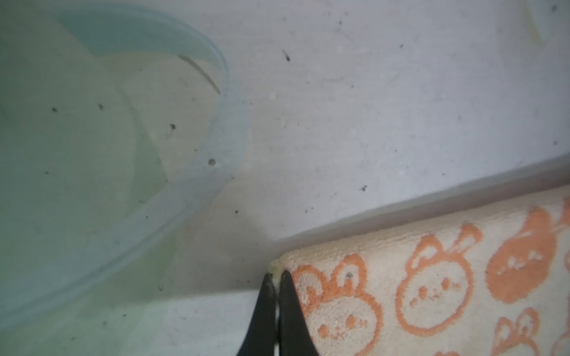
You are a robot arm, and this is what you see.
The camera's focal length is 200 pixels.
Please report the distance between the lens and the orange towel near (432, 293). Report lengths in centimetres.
11.1

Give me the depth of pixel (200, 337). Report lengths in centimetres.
9.7

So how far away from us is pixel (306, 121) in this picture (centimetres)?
8.8

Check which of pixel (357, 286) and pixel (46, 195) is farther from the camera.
pixel (357, 286)

